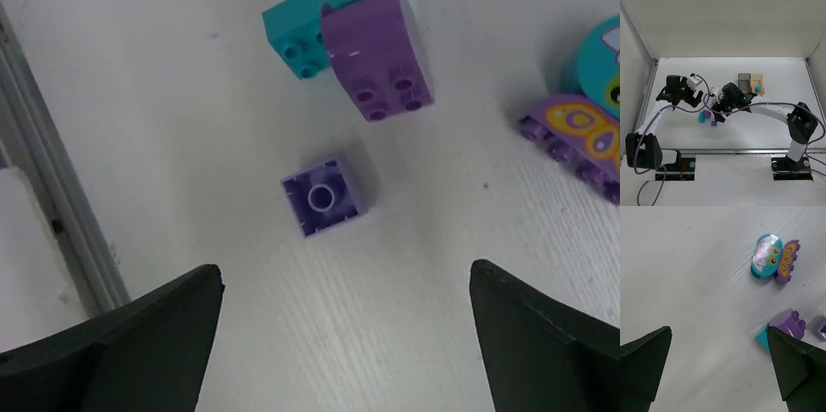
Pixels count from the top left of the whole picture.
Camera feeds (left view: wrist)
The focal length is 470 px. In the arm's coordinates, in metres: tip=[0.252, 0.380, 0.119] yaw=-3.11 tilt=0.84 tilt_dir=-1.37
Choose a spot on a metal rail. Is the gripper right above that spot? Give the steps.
Metal rail: at (31, 162)
Going straight down, the gripper lands at: (384, 240)
Error right in the image ≈ -0.219 m
Error up in the image ≈ 0.045 m
Image right, in the arm's axes = (cos(yaw), sin(yaw)) = (cos(-3.11), sin(-3.11)) = (-1.000, -0.032)
Image up, in the arm's axes = (-sin(yaw), cos(yaw)) = (0.032, -1.000)
Move = error right × image right + error up × image up = -0.219 × (-1.000, -0.032) + 0.045 × (0.032, -1.000) = (0.220, -0.038) m
Target = tip + move = (0.252, 0.380) + (0.220, -0.038) = (0.472, 0.342) m
Distance to move = √(0.220² + (-0.038)²) = 0.223 m
Lined up (within 0.02 m)? 0.223 ≥ 0.02, so no
